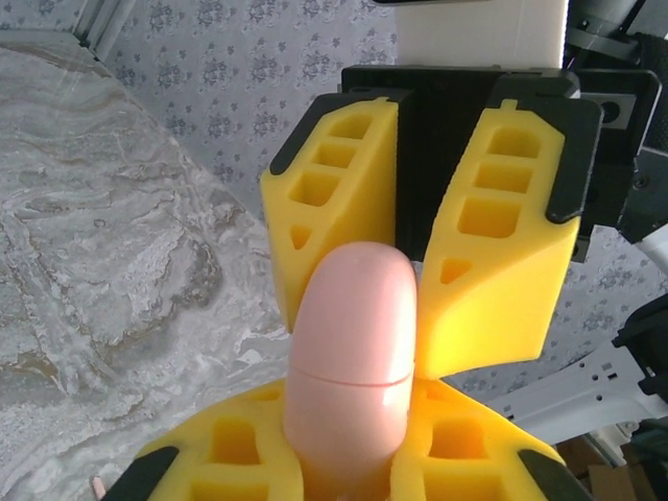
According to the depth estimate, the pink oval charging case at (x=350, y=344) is 2 in from the camera.
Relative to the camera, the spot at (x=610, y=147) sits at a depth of 6 in.
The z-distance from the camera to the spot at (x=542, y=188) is 3 in.
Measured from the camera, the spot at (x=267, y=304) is 23 in away.
